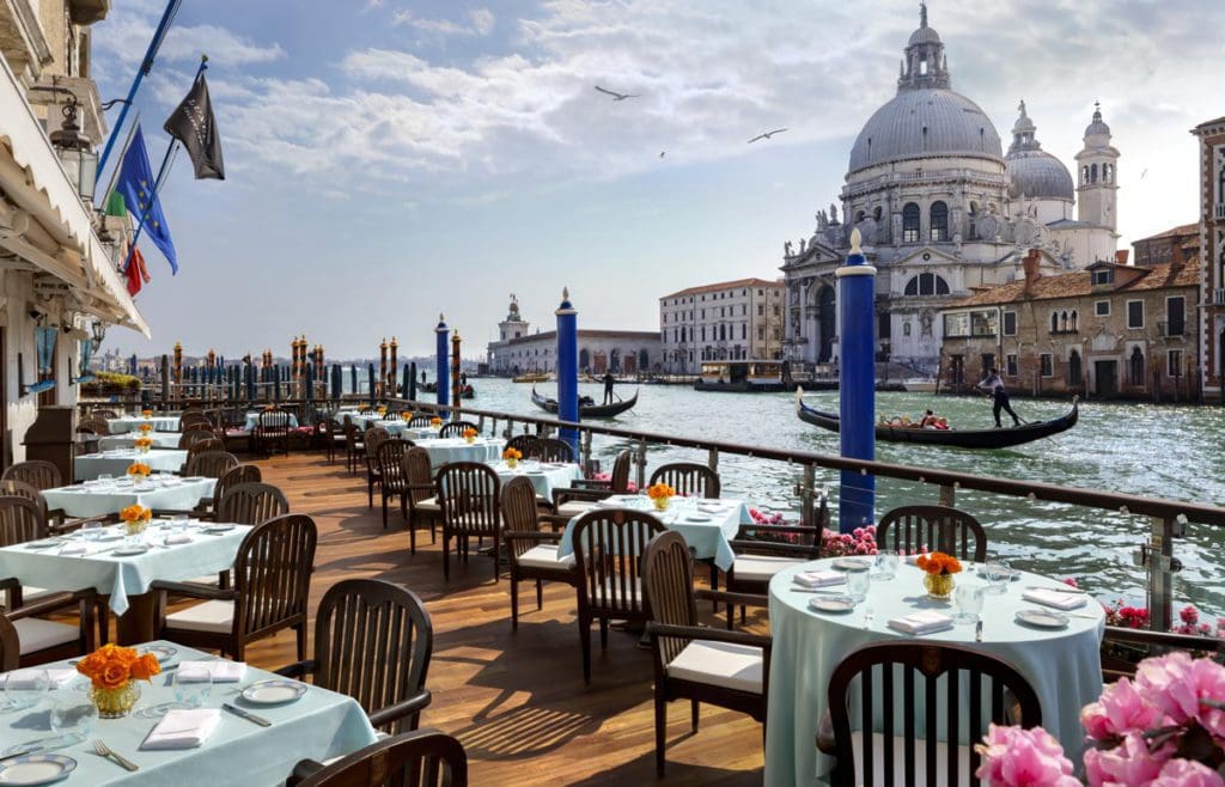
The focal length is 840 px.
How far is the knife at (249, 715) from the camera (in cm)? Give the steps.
Edges: (222, 704), (271, 726)
Actual size parallel to the image plane ≈ 12.8 cm
Size in pixels = √((271 − 222)² + (726 − 704)²) = 54 px
Depth = focal length × actual size ÷ size in pixels = 840 × 12.8 ÷ 54 = 199.1 cm
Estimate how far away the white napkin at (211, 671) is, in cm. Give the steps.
Edges: (175, 671), (246, 671)
Actual size parallel to the image plane ≈ 19.4 cm
Size in pixels = 246 − 175 = 71 px
Depth = focal length × actual size ÷ size in pixels = 840 × 19.4 ÷ 71 = 229.5 cm
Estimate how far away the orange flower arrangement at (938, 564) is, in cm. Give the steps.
Edges: (915, 562), (960, 563)
Actual size parallel to the image plane ≈ 15.1 cm
Size in pixels = √((960 − 915)² + (563 − 562)²) = 45 px
Depth = focal length × actual size ÷ size in pixels = 840 × 15.1 ÷ 45 = 281.9 cm
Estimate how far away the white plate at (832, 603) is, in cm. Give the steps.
Edges: (808, 603), (854, 606)
Actual size parallel to the image plane ≈ 15.0 cm
Size in pixels = √((854 − 808)² + (606 − 603)²) = 46 px
Depth = focal length × actual size ÷ size in pixels = 840 × 15.0 ÷ 46 = 273.9 cm
